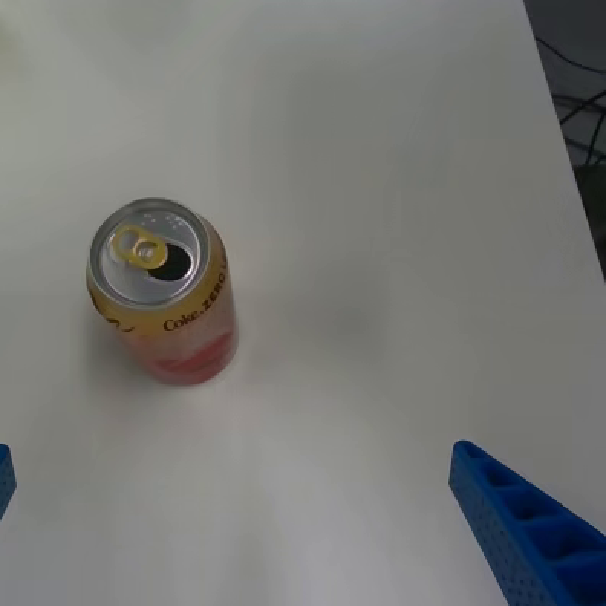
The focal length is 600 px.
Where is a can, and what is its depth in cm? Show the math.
Location: (169, 283)
Opposite edges: (94, 301), (229, 282)
Size in the image = √((229 − 94)² + (301 − 282)²) = 136 px
Physical size ≈ 6.2 cm
Distance from the camera = focal length × physical size ÷ size in the image = 600 × 6.2 ÷ 136 = 27.4 cm
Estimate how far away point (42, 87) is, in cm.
46.5
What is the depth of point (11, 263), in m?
0.406
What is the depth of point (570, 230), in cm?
38.8
